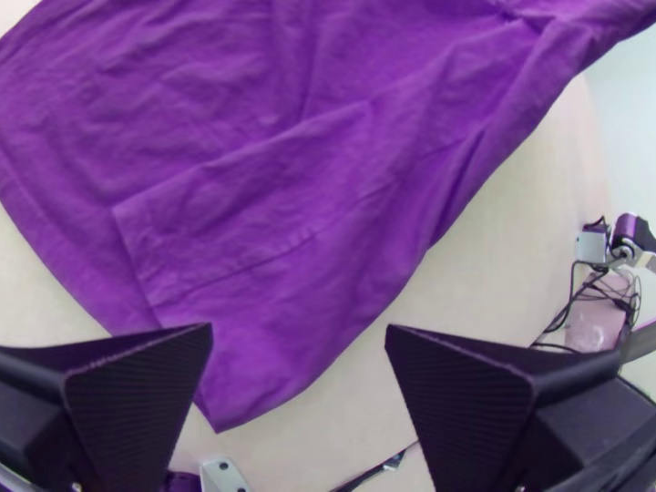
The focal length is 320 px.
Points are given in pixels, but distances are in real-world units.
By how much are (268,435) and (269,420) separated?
16 millimetres

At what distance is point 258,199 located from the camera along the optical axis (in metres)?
0.202

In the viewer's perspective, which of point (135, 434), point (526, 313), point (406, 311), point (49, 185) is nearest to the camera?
point (135, 434)

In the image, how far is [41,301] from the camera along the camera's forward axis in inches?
5.70

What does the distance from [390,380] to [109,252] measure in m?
0.250

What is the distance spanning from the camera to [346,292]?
0.206 metres

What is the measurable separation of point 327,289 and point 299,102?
131 millimetres

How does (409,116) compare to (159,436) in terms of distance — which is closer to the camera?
(159,436)

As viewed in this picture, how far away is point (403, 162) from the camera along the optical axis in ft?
0.698

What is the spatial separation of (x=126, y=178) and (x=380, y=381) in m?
0.259

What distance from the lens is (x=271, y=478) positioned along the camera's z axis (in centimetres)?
22.6

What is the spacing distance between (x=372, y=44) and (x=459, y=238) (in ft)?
0.636

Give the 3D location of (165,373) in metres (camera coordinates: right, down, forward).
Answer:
(-0.043, 0.034, 0.071)

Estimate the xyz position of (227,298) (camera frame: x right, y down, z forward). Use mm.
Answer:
(-64, 34, 193)

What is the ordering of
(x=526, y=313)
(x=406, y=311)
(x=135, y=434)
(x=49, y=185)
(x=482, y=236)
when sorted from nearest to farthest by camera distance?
(x=135, y=434), (x=49, y=185), (x=406, y=311), (x=482, y=236), (x=526, y=313)

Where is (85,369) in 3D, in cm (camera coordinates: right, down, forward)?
(-4.4, 2.3, 4.2)

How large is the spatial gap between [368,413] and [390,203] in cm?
18.8

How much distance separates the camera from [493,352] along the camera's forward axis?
6.1cm

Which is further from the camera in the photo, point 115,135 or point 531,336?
point 531,336

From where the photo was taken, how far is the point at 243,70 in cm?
18.7

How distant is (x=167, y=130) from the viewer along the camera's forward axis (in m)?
0.174

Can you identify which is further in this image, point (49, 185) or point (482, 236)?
point (482, 236)

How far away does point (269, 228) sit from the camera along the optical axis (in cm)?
20.5
